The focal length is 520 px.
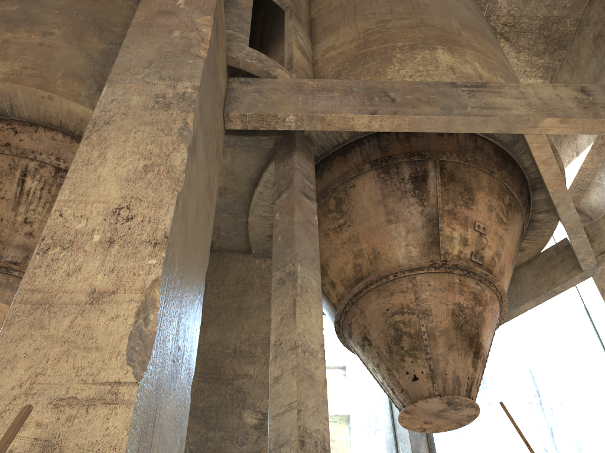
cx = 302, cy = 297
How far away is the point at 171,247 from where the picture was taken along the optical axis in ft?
8.68

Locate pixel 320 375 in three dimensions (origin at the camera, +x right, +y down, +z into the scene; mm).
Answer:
(136, 595, 3914)

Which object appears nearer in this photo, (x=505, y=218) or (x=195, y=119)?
(x=195, y=119)

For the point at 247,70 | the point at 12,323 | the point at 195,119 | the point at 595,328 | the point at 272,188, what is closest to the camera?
the point at 12,323

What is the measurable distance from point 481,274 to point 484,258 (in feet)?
0.68

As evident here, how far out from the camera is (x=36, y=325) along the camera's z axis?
7.26 feet

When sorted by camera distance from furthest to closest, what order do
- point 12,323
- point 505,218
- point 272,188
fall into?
point 272,188 > point 505,218 > point 12,323

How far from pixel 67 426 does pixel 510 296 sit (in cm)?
677

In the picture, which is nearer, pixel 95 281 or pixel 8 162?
pixel 95 281

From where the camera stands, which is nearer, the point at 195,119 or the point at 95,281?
the point at 95,281

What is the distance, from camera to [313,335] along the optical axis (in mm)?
4090

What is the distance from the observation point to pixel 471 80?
5.62m

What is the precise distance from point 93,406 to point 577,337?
27956mm

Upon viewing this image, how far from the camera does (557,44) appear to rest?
10.3 metres

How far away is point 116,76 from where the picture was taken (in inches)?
139

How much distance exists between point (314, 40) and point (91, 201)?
5192 mm

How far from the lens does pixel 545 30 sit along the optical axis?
10089mm

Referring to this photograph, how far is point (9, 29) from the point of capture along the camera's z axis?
594 centimetres

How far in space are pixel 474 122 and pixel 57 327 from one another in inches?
168

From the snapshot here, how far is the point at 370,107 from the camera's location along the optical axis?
499 cm

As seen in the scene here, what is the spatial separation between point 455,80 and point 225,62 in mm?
2442

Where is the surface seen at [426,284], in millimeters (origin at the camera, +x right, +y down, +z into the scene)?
(1271, -123, 5333)

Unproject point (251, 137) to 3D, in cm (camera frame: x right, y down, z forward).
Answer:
(-56, -177, 576)
